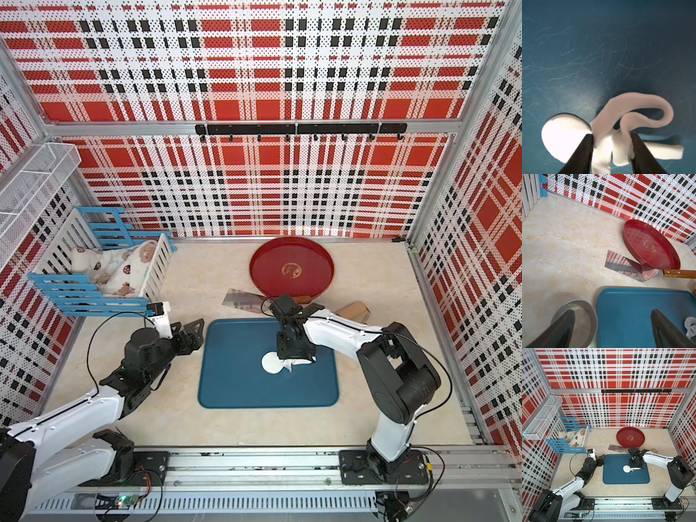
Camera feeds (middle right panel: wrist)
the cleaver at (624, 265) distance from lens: 31 centimetres
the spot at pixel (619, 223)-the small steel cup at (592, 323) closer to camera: The small steel cup at (592, 323)
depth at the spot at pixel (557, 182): 40 centimetres
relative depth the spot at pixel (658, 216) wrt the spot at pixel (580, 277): 35 centimetres
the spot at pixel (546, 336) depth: 7 centimetres
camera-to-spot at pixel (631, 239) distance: 41 centimetres
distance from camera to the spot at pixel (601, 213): 44 centimetres
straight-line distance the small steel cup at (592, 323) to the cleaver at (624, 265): 18 centimetres
